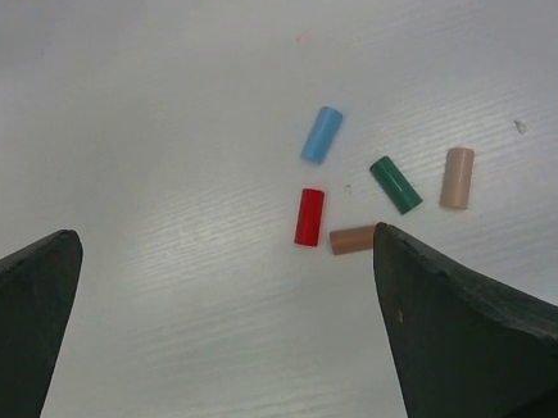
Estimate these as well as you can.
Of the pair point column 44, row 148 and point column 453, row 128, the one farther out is point column 44, row 148.
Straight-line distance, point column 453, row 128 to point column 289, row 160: 8.8 cm.
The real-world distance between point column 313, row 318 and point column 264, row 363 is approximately 3.7 cm.
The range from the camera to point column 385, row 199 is 27.3 cm.
